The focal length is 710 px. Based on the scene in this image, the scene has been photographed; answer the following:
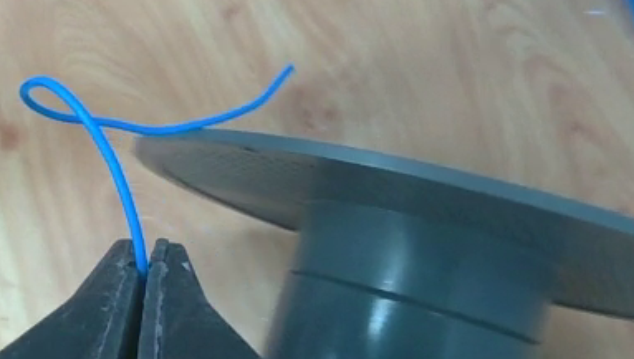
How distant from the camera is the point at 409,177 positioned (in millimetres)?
154

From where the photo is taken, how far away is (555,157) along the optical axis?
0.348m

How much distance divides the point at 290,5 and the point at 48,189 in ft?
0.532

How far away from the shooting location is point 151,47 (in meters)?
0.379

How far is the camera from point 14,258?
36.0cm

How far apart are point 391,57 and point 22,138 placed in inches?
7.97

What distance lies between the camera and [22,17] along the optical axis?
390 mm

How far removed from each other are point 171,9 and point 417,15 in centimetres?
12.9

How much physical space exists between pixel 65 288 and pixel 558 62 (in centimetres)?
26.5

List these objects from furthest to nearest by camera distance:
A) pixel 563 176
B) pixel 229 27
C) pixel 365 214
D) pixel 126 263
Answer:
pixel 229 27 > pixel 563 176 > pixel 365 214 > pixel 126 263

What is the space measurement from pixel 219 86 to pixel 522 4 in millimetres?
151

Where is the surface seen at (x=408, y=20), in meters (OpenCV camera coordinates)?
(0.043, -0.079, 0.368)

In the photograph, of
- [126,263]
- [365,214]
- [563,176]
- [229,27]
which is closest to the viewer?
[126,263]

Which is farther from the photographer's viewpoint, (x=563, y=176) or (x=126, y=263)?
(x=563, y=176)

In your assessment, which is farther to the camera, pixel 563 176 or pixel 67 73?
pixel 67 73

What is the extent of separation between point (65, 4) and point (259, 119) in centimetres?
13.6

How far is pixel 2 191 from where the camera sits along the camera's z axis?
0.369 meters

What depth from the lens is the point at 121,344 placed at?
9.0 cm

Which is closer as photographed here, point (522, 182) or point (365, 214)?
point (365, 214)

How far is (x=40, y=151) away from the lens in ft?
1.219

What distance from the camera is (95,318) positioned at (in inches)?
3.74

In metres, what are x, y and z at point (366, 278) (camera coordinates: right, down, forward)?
(0.012, 0.026, 0.196)

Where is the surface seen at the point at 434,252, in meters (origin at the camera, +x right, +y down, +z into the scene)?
(0.029, 0.018, 0.191)
